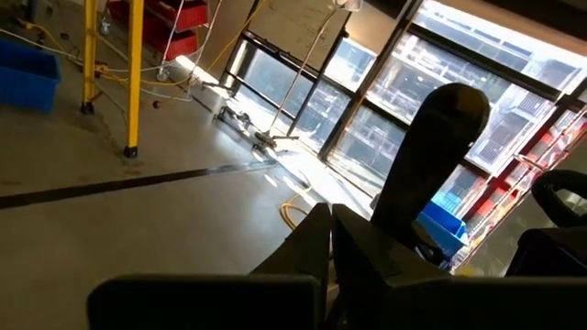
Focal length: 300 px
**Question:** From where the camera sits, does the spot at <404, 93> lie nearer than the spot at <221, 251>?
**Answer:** no

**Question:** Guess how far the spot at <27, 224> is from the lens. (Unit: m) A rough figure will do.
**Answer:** 0.9 m

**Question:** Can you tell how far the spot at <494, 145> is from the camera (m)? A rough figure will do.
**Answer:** 2.5 m

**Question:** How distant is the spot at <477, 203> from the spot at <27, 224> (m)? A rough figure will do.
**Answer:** 2.9 m

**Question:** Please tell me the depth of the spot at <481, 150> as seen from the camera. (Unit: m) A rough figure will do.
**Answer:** 2.6 m

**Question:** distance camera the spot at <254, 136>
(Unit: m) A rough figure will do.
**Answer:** 2.6 m

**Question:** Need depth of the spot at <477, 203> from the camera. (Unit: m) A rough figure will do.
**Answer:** 2.5 m

